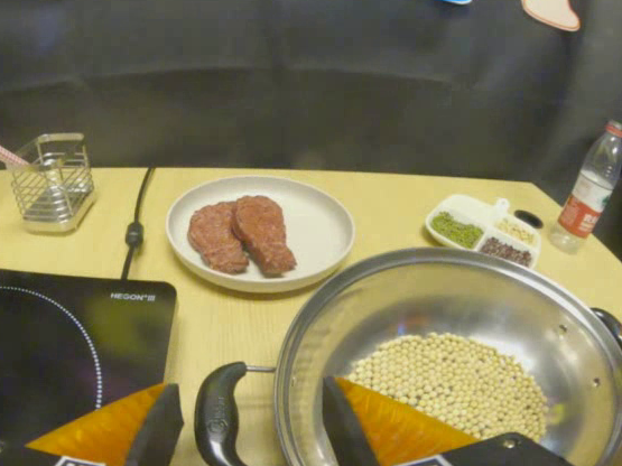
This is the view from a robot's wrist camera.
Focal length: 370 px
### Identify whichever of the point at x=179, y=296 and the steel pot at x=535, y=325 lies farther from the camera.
The point at x=179, y=296

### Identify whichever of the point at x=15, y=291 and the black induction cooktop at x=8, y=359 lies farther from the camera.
The point at x=15, y=291

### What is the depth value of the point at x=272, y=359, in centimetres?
Approximately 29.2 centimetres

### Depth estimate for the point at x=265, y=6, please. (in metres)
Approximately 0.450 metres

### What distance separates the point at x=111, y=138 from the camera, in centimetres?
Approximately 53.0 centimetres

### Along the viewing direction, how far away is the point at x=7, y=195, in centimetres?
Approximately 43.1 centimetres

